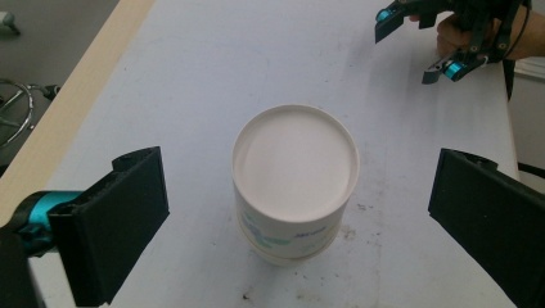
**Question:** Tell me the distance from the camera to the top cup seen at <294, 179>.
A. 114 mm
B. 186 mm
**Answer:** A.

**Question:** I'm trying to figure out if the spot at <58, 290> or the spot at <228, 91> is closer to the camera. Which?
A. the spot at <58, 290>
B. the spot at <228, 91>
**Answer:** A.

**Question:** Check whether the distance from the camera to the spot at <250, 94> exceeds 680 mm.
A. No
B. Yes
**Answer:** A.

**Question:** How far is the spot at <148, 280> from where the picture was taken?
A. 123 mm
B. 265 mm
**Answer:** B.

